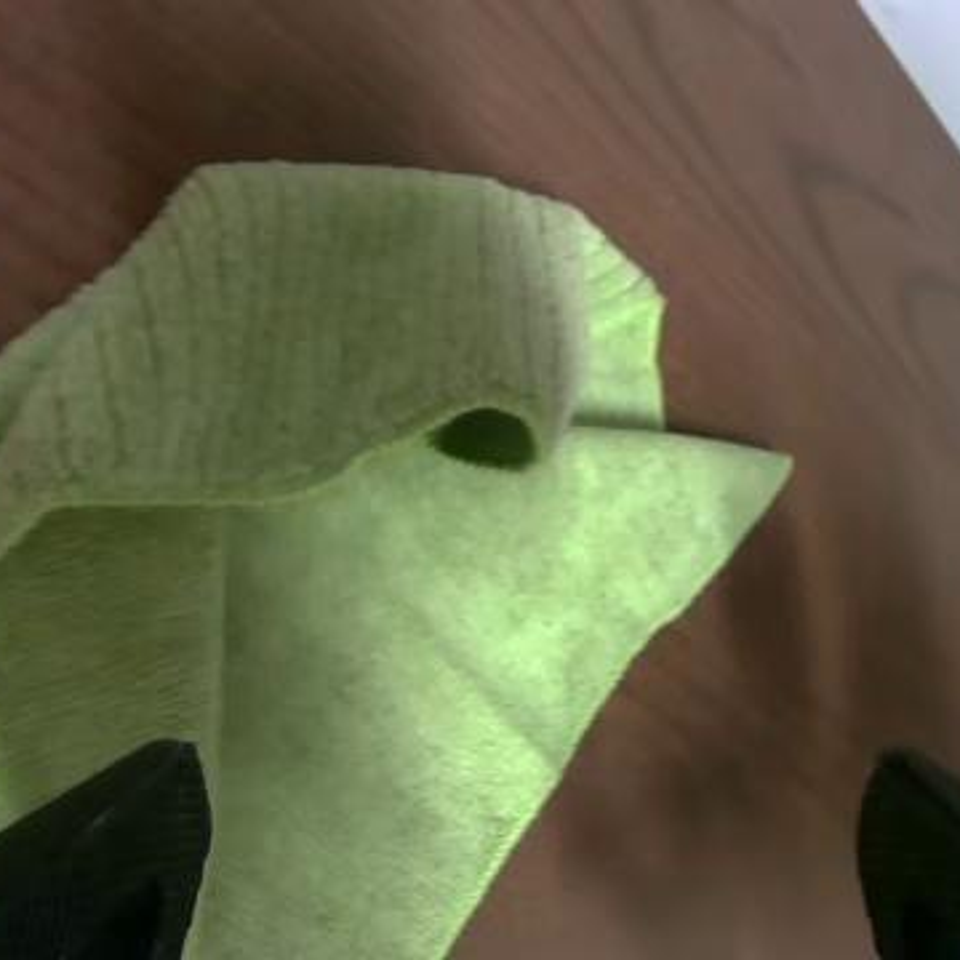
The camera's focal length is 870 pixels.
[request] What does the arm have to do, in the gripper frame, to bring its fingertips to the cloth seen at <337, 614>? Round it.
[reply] You'd move 2 inches left, 2 inches down and 4 inches forward.
